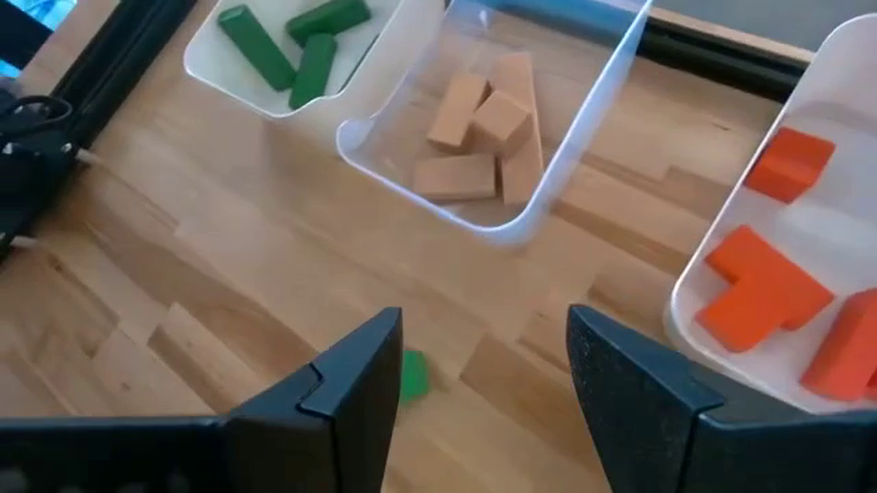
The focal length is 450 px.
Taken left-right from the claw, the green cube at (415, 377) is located 3.2 centimetres left.
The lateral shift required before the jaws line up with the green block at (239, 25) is 17.7 centimetres left.
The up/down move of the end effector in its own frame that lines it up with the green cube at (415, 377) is 13.7 centimetres down.
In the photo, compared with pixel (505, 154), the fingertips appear lower.
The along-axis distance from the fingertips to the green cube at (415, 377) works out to 16.2 centimetres.
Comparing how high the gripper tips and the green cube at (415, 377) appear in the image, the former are higher.
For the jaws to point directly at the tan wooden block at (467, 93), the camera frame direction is up.
